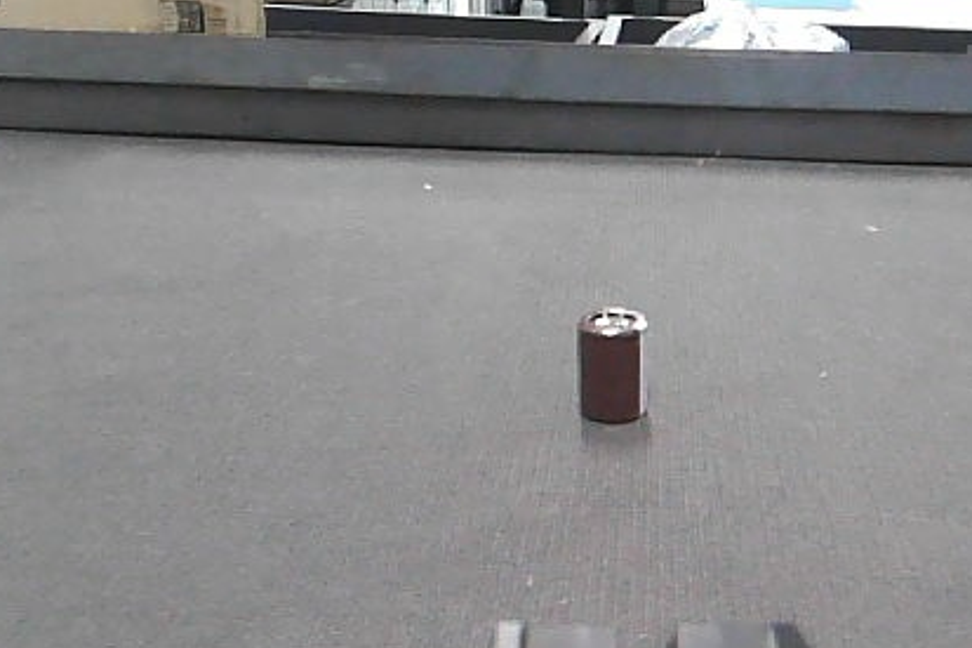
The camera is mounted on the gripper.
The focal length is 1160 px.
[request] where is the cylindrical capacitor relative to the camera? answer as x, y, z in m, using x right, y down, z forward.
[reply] (-0.014, -0.011, 0.497)
